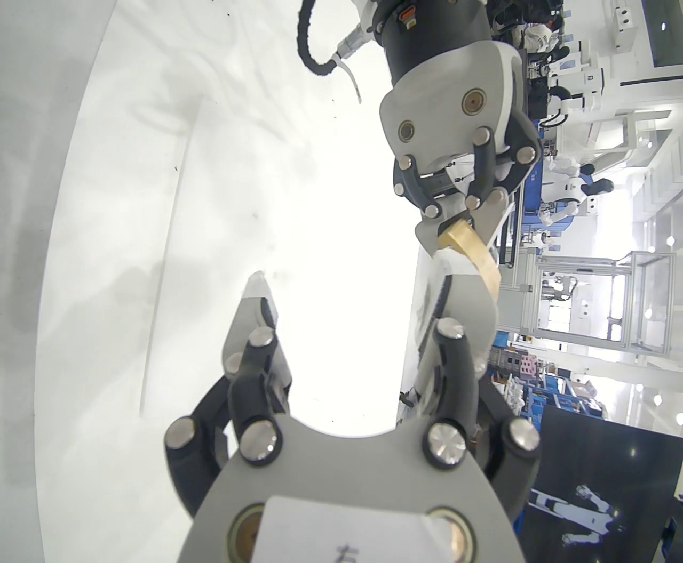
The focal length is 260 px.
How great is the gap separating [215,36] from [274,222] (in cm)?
18.8

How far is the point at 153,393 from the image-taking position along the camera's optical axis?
214mm

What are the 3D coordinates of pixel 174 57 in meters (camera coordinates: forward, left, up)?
(0.204, 0.148, 0.183)

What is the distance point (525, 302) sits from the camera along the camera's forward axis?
271.0cm

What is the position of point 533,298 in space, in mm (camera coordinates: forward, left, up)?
(2676, -2046, -331)

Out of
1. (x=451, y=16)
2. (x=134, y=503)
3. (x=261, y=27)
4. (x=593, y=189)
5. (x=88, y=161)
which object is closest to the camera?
(x=451, y=16)

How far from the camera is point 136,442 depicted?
204mm

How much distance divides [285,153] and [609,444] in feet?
8.07

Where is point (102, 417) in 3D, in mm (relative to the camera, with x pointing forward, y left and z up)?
(185, 196, -122)

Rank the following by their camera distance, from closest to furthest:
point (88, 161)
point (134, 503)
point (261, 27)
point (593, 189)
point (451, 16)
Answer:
1. point (451, 16)
2. point (88, 161)
3. point (134, 503)
4. point (261, 27)
5. point (593, 189)

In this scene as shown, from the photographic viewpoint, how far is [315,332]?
1.215 feet

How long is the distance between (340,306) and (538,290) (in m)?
3.08

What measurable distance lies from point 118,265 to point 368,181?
0.37m

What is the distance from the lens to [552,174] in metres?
2.89

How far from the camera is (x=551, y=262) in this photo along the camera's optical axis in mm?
2696

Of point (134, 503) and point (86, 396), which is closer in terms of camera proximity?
point (86, 396)

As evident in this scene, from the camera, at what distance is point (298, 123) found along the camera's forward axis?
31.6 centimetres

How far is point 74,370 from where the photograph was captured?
0.563 feet

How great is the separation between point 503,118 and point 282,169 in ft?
0.79

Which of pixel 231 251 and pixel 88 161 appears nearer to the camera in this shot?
pixel 88 161

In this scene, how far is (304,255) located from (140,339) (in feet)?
0.66

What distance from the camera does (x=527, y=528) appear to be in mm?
1588

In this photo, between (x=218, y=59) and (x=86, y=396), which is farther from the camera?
(x=218, y=59)
